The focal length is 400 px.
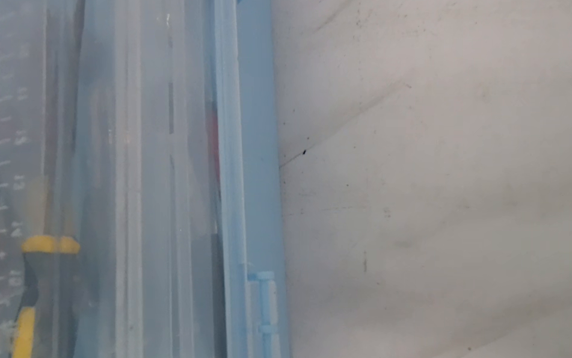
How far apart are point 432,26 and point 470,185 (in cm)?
7.0

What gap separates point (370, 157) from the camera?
0.636ft

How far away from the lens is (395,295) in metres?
0.18

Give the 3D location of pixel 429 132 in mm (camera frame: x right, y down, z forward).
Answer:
(63, -18, 188)

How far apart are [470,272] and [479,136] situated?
0.05 metres

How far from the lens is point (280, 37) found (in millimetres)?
220

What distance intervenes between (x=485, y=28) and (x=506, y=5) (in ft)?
0.04

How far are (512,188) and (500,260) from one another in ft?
0.09

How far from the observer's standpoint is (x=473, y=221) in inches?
6.91

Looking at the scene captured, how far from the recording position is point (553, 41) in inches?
7.15

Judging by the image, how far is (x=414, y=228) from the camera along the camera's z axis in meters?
0.18

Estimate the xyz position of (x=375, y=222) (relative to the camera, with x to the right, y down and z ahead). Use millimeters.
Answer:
(40, 20, 187)

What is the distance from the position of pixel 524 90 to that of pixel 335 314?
0.12m

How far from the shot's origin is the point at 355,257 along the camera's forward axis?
187 millimetres

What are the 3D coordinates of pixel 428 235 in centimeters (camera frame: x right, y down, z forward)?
(6.1, 2.4, 17.9)

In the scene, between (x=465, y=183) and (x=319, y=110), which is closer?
(x=465, y=183)

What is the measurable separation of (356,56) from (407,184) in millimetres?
64

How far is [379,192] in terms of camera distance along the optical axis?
0.621ft

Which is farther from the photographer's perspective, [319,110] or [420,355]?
[319,110]

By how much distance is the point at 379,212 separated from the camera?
18.7cm

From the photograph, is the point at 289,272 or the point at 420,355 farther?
the point at 289,272
